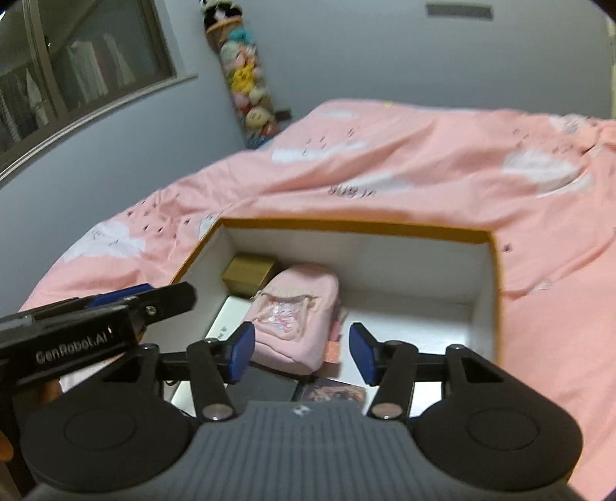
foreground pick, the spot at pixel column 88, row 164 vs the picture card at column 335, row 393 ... picture card at column 335, row 393
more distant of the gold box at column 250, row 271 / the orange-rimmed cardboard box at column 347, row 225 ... gold box
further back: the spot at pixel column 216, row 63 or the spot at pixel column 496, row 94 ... spot at pixel column 216, row 63
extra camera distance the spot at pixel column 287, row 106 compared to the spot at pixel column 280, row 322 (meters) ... 1.670
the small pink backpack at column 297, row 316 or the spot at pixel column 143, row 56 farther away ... spot at pixel column 143, row 56
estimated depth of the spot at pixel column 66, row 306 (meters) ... 0.145
